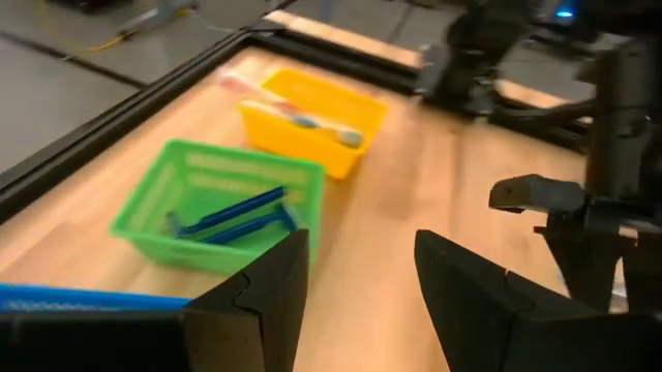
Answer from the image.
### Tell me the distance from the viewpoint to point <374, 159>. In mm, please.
approx. 433mm

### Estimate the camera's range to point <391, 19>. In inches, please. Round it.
approx. 117in

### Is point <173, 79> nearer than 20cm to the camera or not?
no

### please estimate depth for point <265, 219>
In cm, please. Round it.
approx. 32cm

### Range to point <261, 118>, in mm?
approx. 376mm

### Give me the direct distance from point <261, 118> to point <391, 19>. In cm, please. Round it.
approx. 302cm

